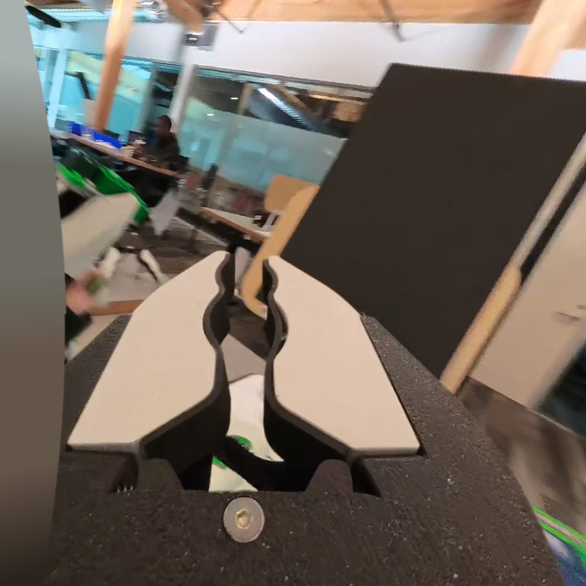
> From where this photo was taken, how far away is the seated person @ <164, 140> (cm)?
About 381.8 centimetres from the camera.
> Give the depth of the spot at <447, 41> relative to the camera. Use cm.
It's about 356.4 centimetres away.
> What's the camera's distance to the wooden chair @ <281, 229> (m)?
That's 0.579 metres.
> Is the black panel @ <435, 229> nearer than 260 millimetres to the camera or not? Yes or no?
no
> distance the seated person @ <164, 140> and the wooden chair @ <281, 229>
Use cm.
Roughly 395.5 centimetres.
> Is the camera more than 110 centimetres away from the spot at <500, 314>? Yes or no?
no
